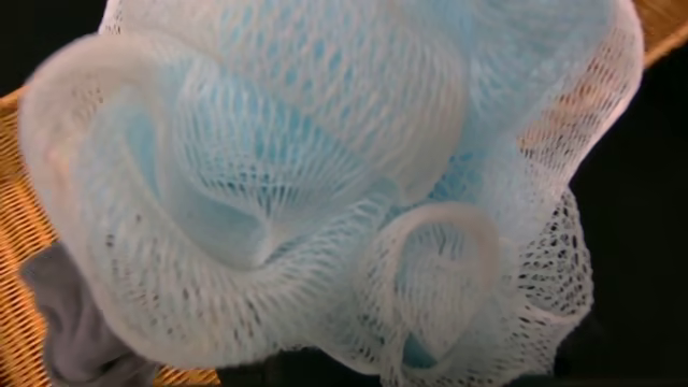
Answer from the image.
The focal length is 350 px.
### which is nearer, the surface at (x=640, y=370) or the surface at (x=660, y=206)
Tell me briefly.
Looks like the surface at (x=640, y=370).

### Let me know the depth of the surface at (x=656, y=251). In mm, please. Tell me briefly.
287 millimeters from the camera.

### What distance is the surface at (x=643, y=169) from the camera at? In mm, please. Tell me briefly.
Approximately 315 millimeters.

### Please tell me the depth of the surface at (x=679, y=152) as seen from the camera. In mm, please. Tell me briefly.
Around 320 millimeters.

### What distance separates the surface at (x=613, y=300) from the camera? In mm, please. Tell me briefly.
Its depth is about 274 millimeters.

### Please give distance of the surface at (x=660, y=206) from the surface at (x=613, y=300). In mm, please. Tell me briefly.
The distance is about 101 millimeters.

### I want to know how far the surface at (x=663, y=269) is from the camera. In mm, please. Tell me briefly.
Maybe 282 millimeters.

